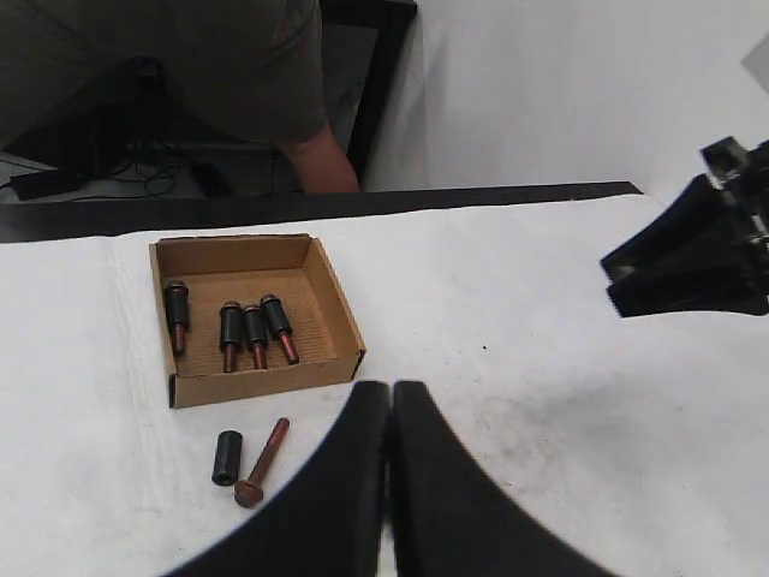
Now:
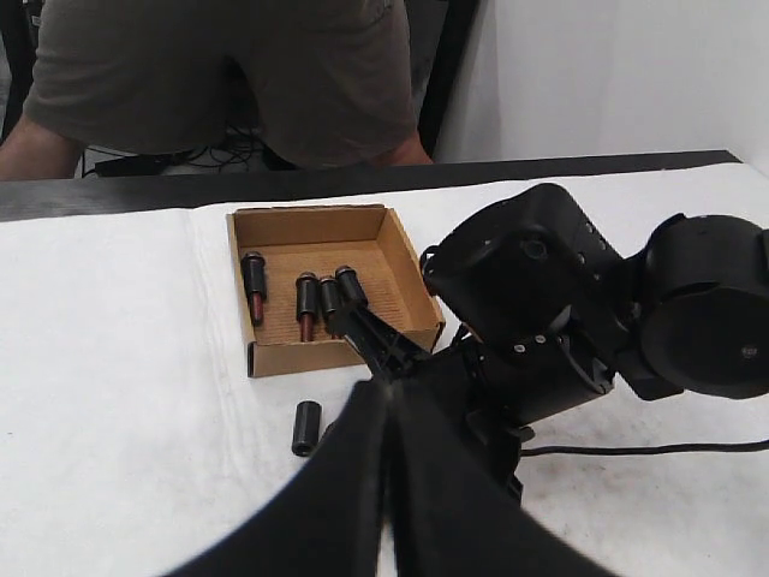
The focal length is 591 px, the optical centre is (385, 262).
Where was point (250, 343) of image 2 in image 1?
[171, 375]
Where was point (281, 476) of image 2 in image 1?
[201, 506]
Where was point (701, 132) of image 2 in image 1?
[606, 165]
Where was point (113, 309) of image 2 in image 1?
[29, 341]
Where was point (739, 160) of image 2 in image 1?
[640, 191]
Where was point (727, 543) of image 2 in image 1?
[618, 551]
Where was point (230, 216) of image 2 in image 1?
[152, 246]
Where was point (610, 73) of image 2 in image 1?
[527, 106]
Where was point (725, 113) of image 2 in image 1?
[626, 148]
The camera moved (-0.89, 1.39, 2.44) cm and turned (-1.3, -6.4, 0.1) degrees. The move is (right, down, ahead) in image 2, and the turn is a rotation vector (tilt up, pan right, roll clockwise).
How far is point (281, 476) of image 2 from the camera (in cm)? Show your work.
Match in image 1: (201, 506)
Lens distortion: small
Corrected for the turn = (201, 506) rotated by (1.3, 6.4, -0.1) degrees = (273, 484)
Parallax in x = 273 - 281 = -8 px, too small to triangulate
Depth ≈ 38.7 cm
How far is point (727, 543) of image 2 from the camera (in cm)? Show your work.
Match in image 1: (618, 551)
Lens distortion: small
Corrected for the turn = (618, 551) rotated by (1.3, 6.4, -0.1) degrees = (696, 549)
Parallax in x = 696 - 727 = -31 px
Pixels from centre = 696 - 385 = 311 px
Depth = (focal length × move right - pixels from centre × move ahead) / parallax = (591 × (-0.89) - 311 × 2.44) / (-31) = (-525.99 - 758.84) / (-31) = -1284.83 / (-31) = 41.4 cm
